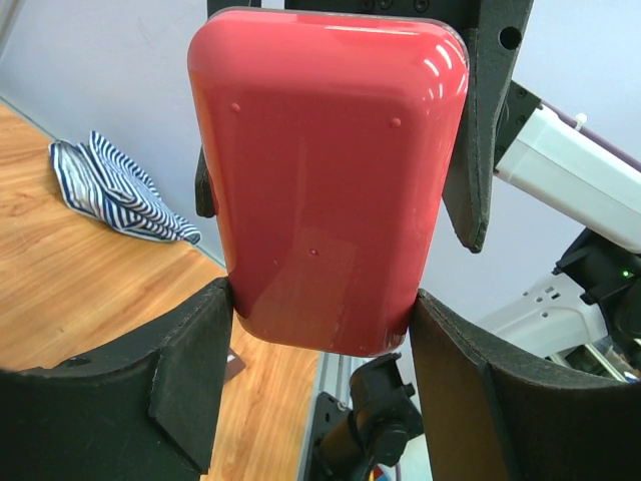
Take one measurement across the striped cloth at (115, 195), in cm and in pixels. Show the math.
True span ≈ 22.7 cm
Edge pixels: (51, 144), (172, 241)
Span in the image = √((172 - 51)² + (241 - 144)²) = 155 px
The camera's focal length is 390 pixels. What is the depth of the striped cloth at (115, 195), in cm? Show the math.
Distance from the camera = focal length · true span / span in the image = 390 · 22.7 / 155 = 57.1 cm
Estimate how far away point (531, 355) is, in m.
0.081
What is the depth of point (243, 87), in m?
0.083
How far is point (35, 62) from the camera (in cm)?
64.5
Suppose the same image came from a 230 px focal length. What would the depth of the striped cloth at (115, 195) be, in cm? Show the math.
Distance from the camera = focal length · true span / span in the image = 230 · 22.7 / 155 = 33.7 cm
